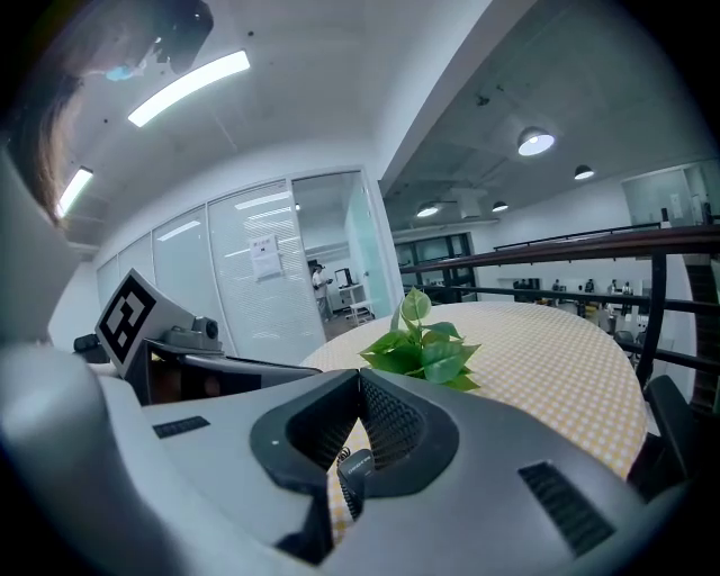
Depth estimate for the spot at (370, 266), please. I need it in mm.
2420 mm
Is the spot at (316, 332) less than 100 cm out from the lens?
no
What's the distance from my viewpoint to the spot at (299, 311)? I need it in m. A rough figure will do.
1.81 m
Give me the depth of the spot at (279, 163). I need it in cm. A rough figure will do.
164 cm
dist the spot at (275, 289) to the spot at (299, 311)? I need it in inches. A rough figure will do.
14 in
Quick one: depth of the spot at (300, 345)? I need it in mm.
1827 mm
